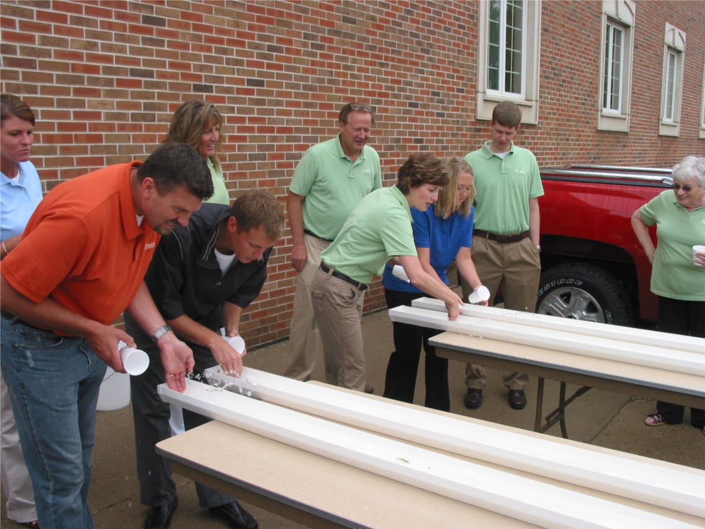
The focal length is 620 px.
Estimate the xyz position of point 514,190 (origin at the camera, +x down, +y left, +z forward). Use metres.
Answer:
(-0.52, -1.15, 4.43)

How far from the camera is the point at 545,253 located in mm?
5371

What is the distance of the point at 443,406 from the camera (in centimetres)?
368

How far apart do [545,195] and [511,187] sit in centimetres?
105

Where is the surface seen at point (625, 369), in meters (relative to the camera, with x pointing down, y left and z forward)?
(0.47, -1.24, 2.83)

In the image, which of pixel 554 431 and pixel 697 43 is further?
pixel 697 43

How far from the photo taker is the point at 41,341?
2.14 meters

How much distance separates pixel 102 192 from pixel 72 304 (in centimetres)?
41

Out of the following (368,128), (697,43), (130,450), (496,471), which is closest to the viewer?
(496,471)

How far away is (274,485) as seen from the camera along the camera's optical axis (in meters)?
1.81

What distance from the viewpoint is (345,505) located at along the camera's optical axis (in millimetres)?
1703

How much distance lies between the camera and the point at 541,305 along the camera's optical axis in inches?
209

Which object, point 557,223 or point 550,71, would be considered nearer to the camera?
point 557,223

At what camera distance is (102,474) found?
11.0ft

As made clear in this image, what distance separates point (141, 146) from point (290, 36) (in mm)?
1776

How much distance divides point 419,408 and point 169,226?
114cm

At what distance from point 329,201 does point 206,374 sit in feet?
6.71

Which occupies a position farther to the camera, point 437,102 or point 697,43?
point 697,43

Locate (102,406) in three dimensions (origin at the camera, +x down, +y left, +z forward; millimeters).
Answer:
(930, 1636, 4070)

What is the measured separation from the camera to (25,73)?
366cm

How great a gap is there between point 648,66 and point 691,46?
3.13 meters

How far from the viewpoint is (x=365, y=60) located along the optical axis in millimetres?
6133

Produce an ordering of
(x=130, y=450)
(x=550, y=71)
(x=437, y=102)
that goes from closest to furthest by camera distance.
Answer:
1. (x=130, y=450)
2. (x=437, y=102)
3. (x=550, y=71)
